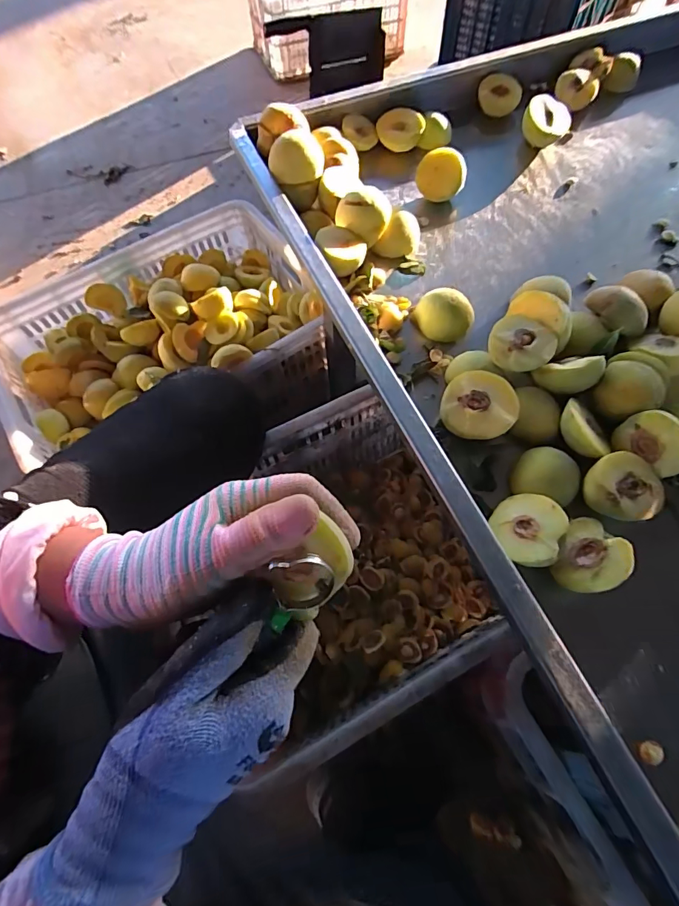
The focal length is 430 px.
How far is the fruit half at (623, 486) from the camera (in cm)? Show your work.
Edge pixels: (582, 490), (664, 490)
Physical size ≈ 7.4 cm
Apparent size = 664 - 582 = 82 px
Distance from the camera = focal length × physical size / apparent size = 430 × 7.4 / 82 = 38.8 cm
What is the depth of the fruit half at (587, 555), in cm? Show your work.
Edge pixels: (550, 568), (635, 568)
Physical size ≈ 7.0 cm
Apparent size = 635 - 550 = 85 px
Distance from the camera = focal length × physical size / apparent size = 430 × 7.0 / 85 = 35.4 cm
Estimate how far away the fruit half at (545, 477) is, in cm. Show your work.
Edge pixels: (514, 467), (580, 484)
Physical size ≈ 6.2 cm
Apparent size = √((580 - 514)² + (484 - 467)²) = 68 px
Distance from the camera = focal length × physical size / apparent size = 430 × 6.2 / 68 = 39.2 cm
